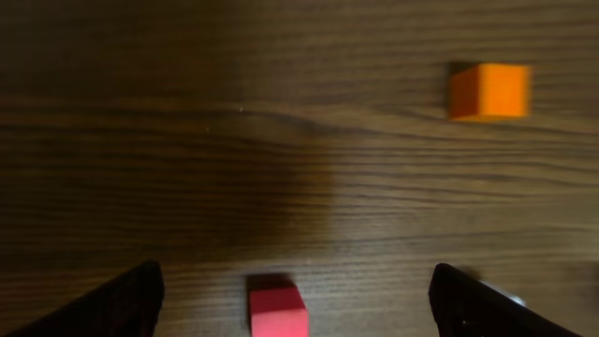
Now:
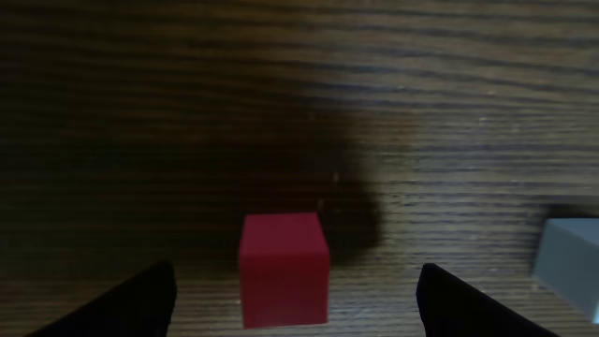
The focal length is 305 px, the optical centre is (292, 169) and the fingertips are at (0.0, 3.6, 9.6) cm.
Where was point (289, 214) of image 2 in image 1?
[278, 290]
